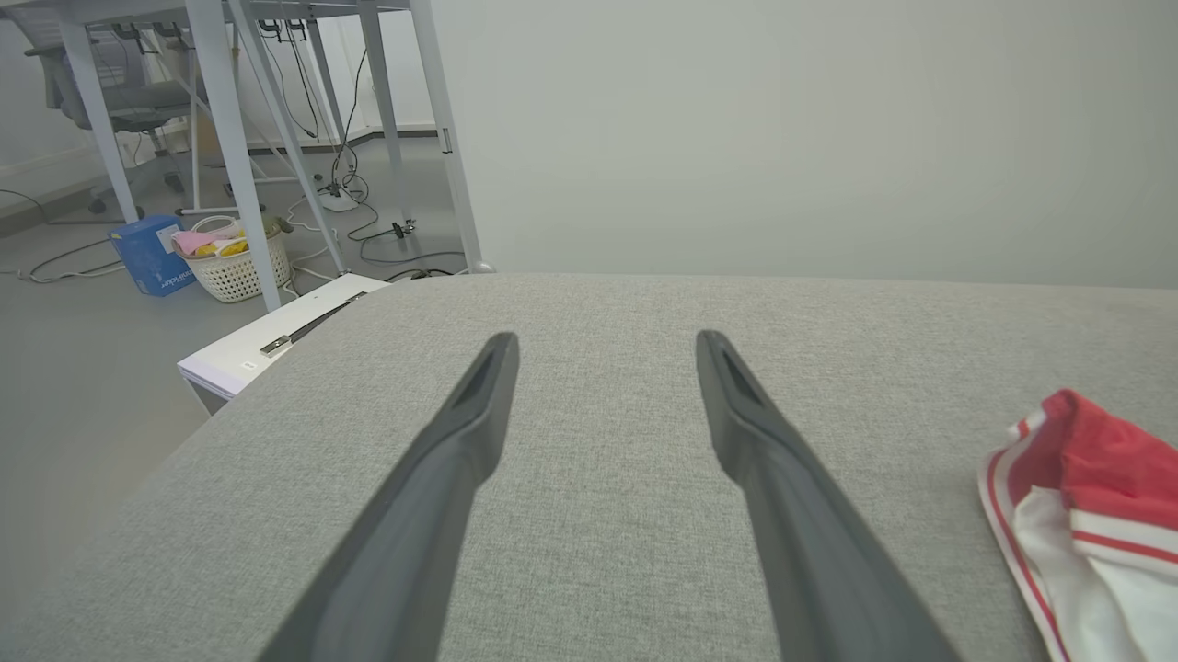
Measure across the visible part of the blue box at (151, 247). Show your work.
Physical size ≈ 22.4 cm
Edges: (141, 220), (169, 292)
Apparent size = √((169 - 141)² + (292 - 220)²) = 77 px
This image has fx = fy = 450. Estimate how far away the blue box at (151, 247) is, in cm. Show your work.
Depth = focal length × physical size / apparent size = 450 × 22.4 / 77 = 130.9 cm
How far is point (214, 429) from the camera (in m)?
0.306
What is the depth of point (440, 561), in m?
0.063
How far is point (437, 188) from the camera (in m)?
2.007
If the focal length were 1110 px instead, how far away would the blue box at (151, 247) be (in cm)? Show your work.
Depth = focal length × physical size / apparent size = 1110 × 22.4 / 77 = 322.9 cm
